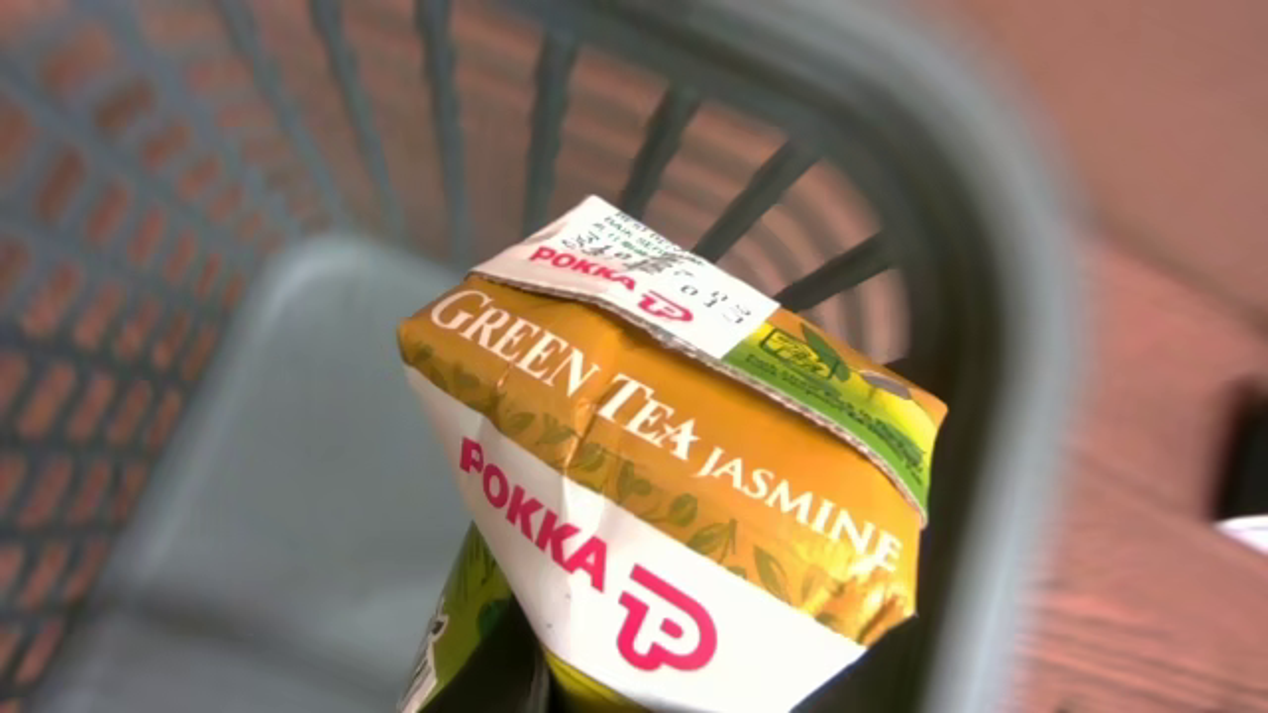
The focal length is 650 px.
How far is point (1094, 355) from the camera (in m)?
0.468
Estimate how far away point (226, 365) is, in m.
0.336
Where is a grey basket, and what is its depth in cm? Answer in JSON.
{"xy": [195, 155], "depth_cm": 25.0}
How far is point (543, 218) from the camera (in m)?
0.258
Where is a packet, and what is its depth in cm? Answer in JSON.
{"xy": [688, 448], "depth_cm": 6.8}
